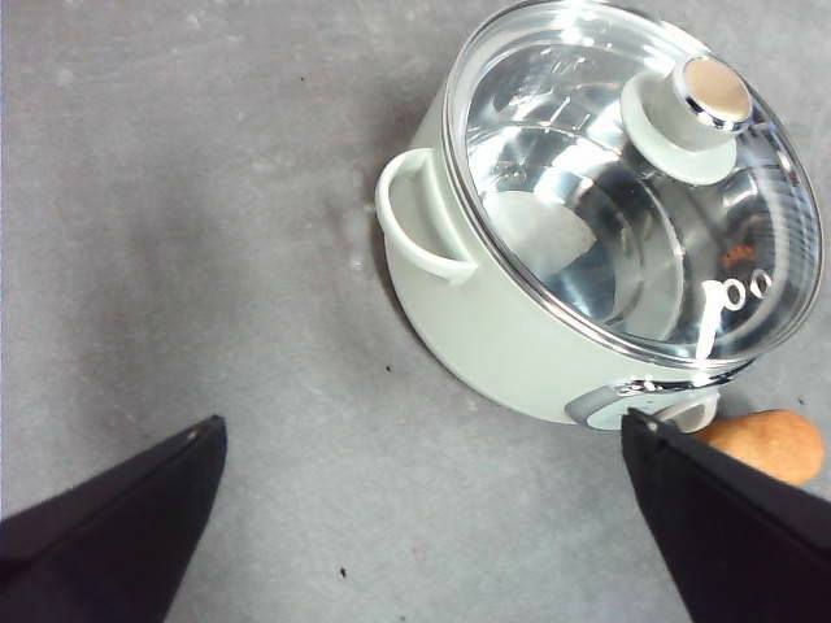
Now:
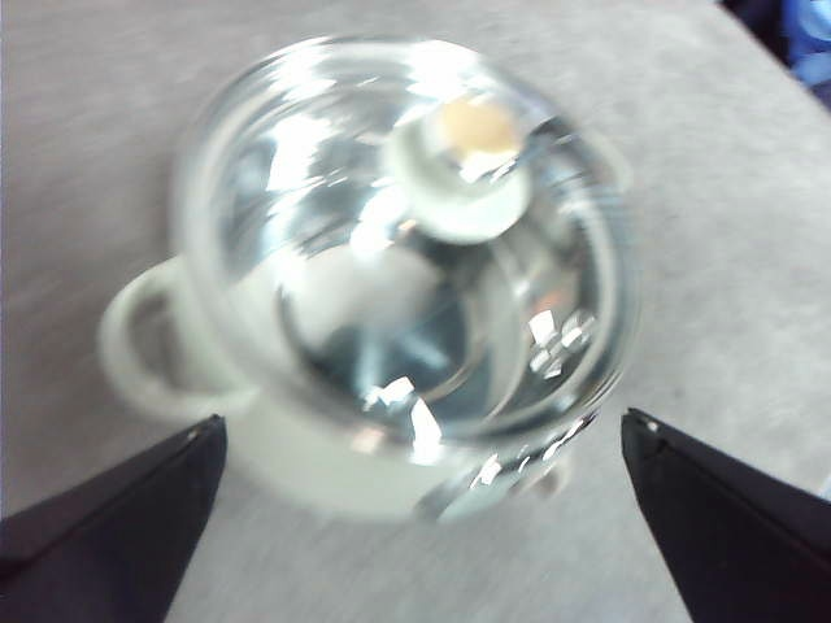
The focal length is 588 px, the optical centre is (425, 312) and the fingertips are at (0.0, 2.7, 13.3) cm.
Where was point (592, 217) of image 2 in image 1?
[773, 205]
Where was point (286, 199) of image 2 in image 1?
[504, 130]
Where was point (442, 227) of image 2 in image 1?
[659, 165]
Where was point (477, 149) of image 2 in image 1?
[708, 105]
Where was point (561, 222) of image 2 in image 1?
[737, 203]
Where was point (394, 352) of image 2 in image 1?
[555, 284]
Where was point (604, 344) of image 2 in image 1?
[771, 309]
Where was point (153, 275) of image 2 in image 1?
[414, 154]
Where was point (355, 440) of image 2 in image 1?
[553, 315]
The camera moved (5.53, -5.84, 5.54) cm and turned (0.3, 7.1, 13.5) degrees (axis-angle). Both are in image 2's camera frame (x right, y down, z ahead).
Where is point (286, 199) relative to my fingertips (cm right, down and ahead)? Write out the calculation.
Match in image 1: (504, 130)
Lens distortion: small
With the camera's turn undone = (504, 130) rotated by (-0.3, -7.1, -13.5) degrees = (387, 129)
Disparity in x = 387 - 286 = 101 px
Pixels from centre = 387 - 425 = -38 px
Depth = (focal length * move right - pixels from centre * move ahead) / disparity = (588 * 5.53 - (-38) * 5.54) / 101 = (3251.64 - (-210.52)) / 101 = 3462.16 / 101 = 34.3 cm
Right of the camera = (x - centre x) * depth / focal length = (286 - 425) * 34.3 / 588 = -8.1 cm
Down from the camera = (y - centre y) * depth / focal length = (199 - 312) * 34.3 / 588 = -6.6 cm
From the fingertips = (right, down, depth) - fingertips = (-8.1, -6.6, 34.3) - (0.0, 2.7, 13.3) = (-8.1, -9.3, 21.0) cm
Between the fingers? no
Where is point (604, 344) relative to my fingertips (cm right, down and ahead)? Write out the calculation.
Match in image 1: (771, 309)
Lens distortion: small
With the camera's turn undone = (771, 309) rotated by (-0.3, -7.1, -13.5) degrees = (671, 245)
Disparity in y = 245 - 344 = -99 px
Pixels from centre = 245 - 312 = -67 px
Depth = (focal length * move down - pixels from centre * move ahead) / disparity = (588 * (-5.84) - (-67) * 5.54) / (-99) = (-3433.92 - (-371.18)) / (-99) = -3062.74 / (-99) = 30.9 cm
Right of the camera = (x - centre x) * depth / focal length = (604 - 425) * 30.9 / 588 = 9.4 cm
Down from the camera = (y - centre y) * depth / focal length = (344 - 312) * 30.9 / 588 = 1.7 cm
From the fingertips = (right, down, depth) - fingertips = (9.4, 1.7, 30.9) - (0.0, 2.7, 13.3) = (9.4, -1.0, 17.6) cm
Between the fingers? no
